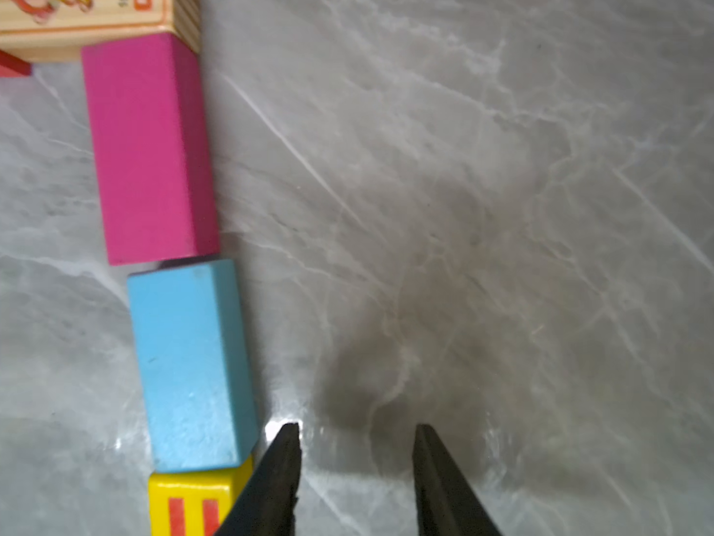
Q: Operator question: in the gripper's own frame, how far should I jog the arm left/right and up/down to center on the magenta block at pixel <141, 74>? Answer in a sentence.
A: The sideways and vertical offset from the gripper's axis to the magenta block at pixel <141, 74> is 2.5in to the left and 3.5in up.
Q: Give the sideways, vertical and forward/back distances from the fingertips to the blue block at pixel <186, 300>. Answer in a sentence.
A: Measured from the fingertips in the gripper frame, the blue block at pixel <186, 300> lies 2.0in to the left, 1.3in up and 0.8in forward.
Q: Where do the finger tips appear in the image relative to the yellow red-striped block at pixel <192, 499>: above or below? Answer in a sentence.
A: The finger tips appear above the yellow red-striped block at pixel <192, 499> in the image.
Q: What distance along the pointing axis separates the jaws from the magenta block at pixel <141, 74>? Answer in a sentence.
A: The along-axis distance from the fingertips to the magenta block at pixel <141, 74> works out to 1.7in.
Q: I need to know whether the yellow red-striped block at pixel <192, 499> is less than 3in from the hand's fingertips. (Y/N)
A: Y
